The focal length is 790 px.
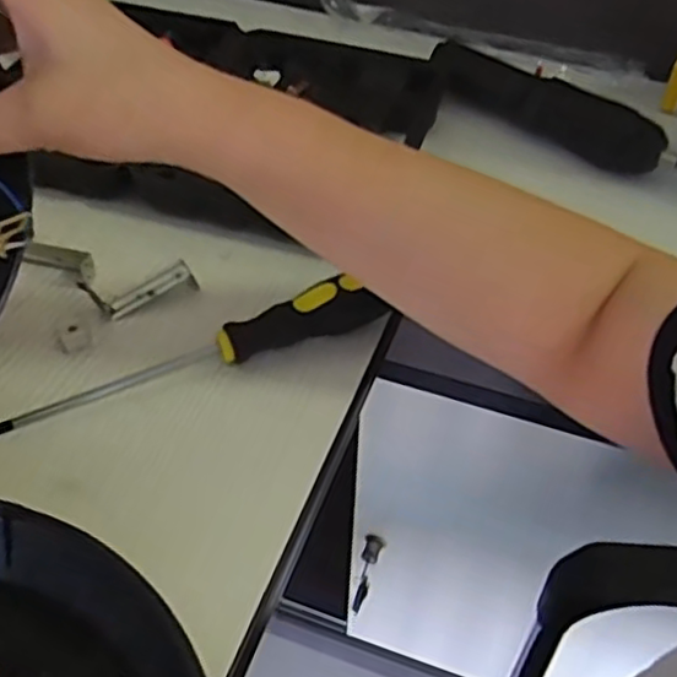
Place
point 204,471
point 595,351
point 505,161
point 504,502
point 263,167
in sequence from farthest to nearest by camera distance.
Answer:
point 504,502, point 505,161, point 204,471, point 595,351, point 263,167

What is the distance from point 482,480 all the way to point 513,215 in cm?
38.6

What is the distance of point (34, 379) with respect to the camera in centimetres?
41.2

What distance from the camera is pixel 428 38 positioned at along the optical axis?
26.10 inches

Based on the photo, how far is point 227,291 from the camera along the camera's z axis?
45.7 cm

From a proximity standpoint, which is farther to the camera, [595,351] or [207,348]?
[207,348]

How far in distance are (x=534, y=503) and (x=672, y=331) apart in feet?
1.28

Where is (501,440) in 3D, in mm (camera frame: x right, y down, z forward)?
(134, 84, 647)

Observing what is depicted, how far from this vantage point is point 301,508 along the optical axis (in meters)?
0.38

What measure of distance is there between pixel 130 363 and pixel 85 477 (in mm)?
68

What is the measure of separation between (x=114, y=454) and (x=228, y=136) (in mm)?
175

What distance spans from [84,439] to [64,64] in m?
0.19

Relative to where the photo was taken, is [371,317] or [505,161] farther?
[505,161]

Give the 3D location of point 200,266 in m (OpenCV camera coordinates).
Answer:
(-0.082, -0.043, 0.475)

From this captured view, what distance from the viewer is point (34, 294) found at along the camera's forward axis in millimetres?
460

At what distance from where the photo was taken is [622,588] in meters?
0.50

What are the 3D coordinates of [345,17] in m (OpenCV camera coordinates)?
(0.006, -0.280, 0.690)

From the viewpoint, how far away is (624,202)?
21.49 inches

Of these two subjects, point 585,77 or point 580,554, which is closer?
point 580,554

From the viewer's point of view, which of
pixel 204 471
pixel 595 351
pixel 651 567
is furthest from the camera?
pixel 651 567

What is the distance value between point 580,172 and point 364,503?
370 millimetres

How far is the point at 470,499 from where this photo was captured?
713 mm

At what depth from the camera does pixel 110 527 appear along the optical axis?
35.9 cm
